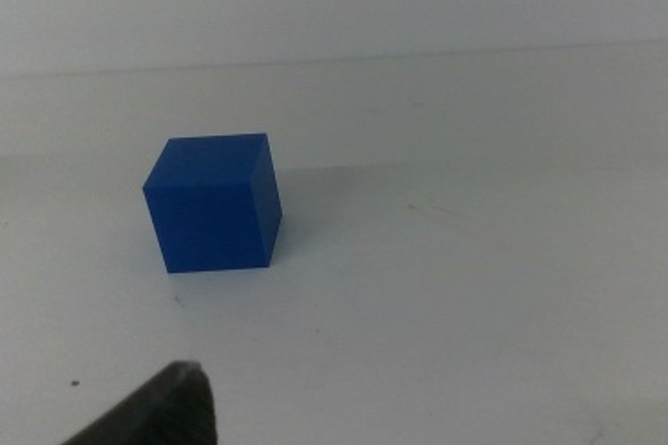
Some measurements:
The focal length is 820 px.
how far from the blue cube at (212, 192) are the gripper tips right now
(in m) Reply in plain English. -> The blue cube at (212, 192) sits 0.288 m from the gripper's fingertips.
